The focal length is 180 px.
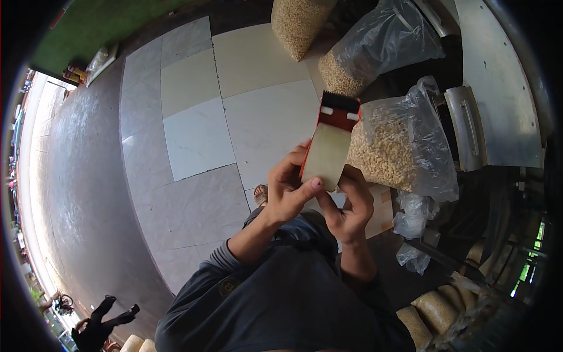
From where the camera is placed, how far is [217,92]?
4.836ft

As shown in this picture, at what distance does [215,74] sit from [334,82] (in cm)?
109.9

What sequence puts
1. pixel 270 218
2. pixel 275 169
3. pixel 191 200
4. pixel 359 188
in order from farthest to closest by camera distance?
1. pixel 191 200
2. pixel 270 218
3. pixel 275 169
4. pixel 359 188

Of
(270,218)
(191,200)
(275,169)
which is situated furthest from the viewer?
(191,200)

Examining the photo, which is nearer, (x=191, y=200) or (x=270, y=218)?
(x=270, y=218)

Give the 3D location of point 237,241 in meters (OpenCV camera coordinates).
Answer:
(-0.091, 0.128, 0.336)

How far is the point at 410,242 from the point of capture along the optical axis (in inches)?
60.28

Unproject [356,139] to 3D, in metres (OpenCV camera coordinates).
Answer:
(0.322, -0.163, 0.735)

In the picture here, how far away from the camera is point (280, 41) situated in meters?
1.369

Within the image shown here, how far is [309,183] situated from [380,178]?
2.089 ft

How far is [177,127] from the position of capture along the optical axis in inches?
57.95

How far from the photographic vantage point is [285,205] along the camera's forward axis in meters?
0.258

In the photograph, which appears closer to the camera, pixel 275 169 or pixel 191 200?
pixel 275 169

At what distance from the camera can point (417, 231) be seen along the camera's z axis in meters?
1.405

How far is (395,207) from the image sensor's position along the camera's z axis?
5.548 ft

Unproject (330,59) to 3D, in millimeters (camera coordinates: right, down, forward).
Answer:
(364, -905, 1154)

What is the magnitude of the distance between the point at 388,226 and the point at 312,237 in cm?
160.3

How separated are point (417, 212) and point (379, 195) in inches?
17.87

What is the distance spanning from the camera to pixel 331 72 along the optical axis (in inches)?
47.60

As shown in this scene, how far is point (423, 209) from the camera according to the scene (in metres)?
1.339

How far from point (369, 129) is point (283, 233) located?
21.17 inches

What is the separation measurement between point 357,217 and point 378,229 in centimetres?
178.1
